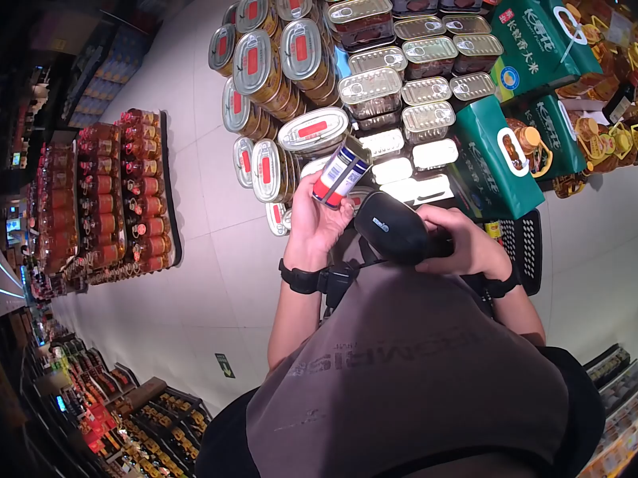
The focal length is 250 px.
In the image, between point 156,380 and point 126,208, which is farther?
point 156,380

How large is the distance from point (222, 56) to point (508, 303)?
2.288 feet

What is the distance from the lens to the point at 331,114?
16.97 inches

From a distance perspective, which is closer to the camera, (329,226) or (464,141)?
(329,226)

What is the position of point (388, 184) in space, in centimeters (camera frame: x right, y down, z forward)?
(17.2, -13.4, 57.9)

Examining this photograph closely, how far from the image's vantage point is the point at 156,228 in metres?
1.688

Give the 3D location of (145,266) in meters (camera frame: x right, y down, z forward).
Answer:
(-1.415, 0.228, 1.626)

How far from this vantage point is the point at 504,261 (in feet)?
0.857

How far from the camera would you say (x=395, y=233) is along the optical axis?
0.263 metres

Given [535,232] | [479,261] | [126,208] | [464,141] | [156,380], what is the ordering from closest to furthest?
[479,261], [464,141], [535,232], [126,208], [156,380]

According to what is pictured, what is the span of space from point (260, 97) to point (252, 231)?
1.436m

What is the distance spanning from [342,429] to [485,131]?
50.3 centimetres

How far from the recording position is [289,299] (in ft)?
1.173

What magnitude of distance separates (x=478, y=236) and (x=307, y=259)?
0.234 metres

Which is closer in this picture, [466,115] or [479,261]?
[479,261]

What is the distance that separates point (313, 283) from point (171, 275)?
7.035 feet

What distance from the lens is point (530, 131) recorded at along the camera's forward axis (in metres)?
0.300

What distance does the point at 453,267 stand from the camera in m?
0.257

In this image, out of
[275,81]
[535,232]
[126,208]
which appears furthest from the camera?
[126,208]

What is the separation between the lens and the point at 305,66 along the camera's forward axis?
1.053 feet

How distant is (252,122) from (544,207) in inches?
64.92

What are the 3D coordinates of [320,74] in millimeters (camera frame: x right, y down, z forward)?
(-1, -264, 329)

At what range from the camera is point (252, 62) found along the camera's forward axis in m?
0.316
